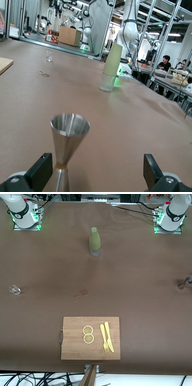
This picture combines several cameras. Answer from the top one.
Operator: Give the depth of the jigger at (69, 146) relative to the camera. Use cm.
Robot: ~17.0 centimetres
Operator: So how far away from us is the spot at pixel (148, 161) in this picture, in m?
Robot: ~0.127 metres
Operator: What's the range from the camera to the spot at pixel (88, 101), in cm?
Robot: ~58.9 centimetres
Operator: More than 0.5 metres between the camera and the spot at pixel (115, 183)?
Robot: no
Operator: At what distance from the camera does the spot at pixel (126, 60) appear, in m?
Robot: ~1.271 metres
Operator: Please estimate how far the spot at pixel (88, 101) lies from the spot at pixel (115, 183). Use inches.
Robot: ~14.1 inches
